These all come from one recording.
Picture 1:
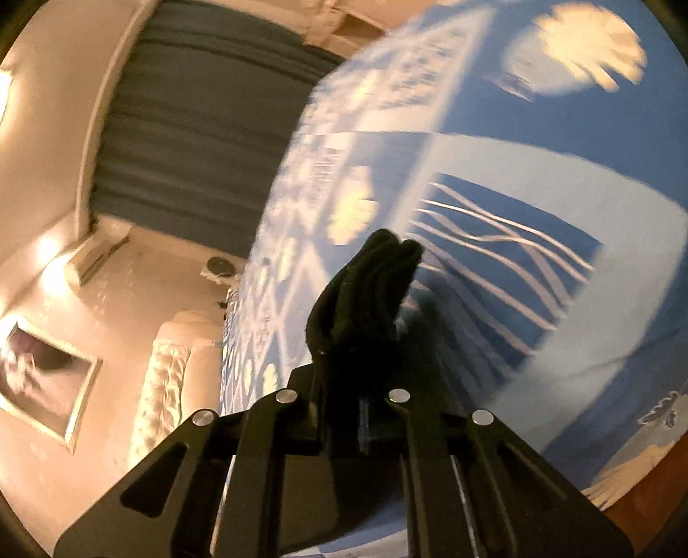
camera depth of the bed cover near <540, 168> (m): 0.122
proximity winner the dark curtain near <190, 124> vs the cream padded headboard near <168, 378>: cream padded headboard
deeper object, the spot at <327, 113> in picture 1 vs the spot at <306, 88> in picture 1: spot at <306, 88> in picture 1
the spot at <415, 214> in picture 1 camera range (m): 0.216
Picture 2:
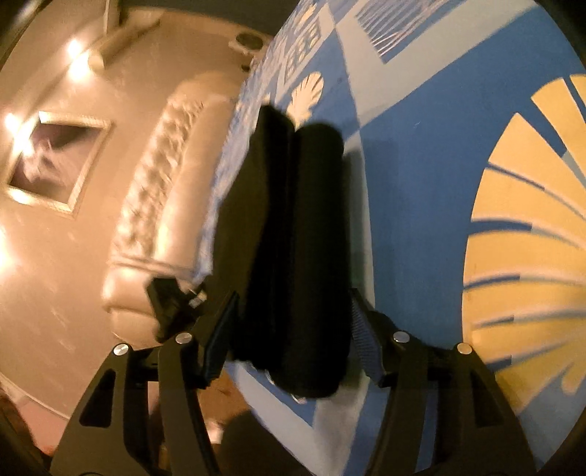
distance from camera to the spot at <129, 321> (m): 0.897
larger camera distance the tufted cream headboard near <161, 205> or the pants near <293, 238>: tufted cream headboard
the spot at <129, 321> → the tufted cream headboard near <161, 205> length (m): 0.673
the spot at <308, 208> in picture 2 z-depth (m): 0.110
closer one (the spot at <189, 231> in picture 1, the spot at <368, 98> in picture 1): spot at <368, 98> in picture 1
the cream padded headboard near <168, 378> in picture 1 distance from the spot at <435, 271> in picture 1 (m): 1.872
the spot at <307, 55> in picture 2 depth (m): 0.296
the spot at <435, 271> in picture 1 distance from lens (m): 0.184
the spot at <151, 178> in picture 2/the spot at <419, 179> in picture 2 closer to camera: spot at <419, 179> in picture 2
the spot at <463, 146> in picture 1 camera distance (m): 0.180
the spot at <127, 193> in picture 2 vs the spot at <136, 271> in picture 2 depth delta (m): 0.294
